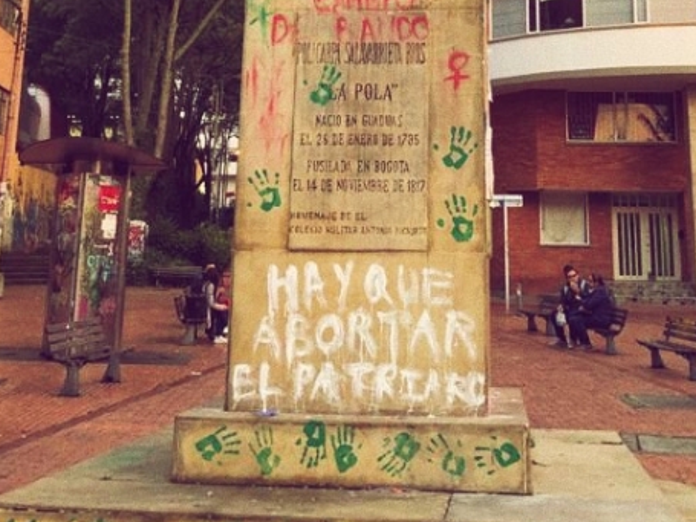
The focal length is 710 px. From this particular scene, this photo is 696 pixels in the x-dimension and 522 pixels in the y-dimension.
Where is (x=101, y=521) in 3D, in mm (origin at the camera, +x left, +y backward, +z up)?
(1130, -3301, -1194)

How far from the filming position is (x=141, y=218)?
29562 mm

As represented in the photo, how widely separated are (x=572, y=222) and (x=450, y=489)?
79.2ft

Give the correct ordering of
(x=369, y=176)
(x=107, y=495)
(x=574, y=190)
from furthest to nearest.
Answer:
(x=574, y=190) > (x=369, y=176) > (x=107, y=495)

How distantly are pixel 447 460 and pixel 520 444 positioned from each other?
390mm

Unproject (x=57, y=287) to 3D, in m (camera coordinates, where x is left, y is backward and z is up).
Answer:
(4.93, -12.23, -0.44)

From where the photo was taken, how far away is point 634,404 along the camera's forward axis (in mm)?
9224

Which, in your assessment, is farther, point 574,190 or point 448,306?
point 574,190

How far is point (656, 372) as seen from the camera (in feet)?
39.5

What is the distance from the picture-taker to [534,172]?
84.4 feet

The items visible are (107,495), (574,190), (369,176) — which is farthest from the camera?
(574,190)

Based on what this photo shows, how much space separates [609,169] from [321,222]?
78.0ft

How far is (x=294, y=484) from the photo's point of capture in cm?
379

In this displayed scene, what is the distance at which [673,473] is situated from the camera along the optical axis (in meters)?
6.08

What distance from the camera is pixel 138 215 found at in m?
29.4

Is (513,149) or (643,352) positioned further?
(513,149)

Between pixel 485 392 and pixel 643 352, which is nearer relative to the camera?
pixel 485 392

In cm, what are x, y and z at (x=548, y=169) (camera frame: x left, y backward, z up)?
(-725, -2571, 332)

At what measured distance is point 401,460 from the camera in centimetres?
376

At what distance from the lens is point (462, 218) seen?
4133 mm

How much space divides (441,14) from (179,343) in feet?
38.9

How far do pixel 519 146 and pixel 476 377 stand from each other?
77.0ft

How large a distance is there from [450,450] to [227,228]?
34944mm
